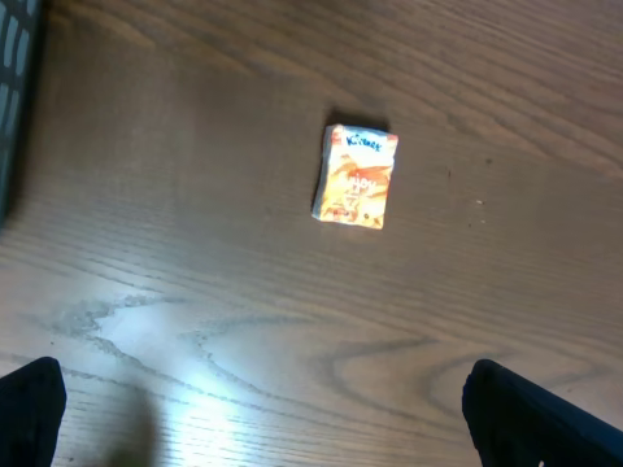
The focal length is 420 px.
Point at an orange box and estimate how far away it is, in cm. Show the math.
Location: (358, 175)
Edge pixels: (347, 223), (362, 126)
Apparent span = √((362 − 347)² + (223 − 126)²) = 98 px
Real span ≈ 7.2 cm
Depth = focal length × real span ÷ apparent span = 420 × 7.2 ÷ 98 = 30.9 cm
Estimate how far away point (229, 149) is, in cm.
32.5
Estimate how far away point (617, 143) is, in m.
0.38
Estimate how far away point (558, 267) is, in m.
0.39
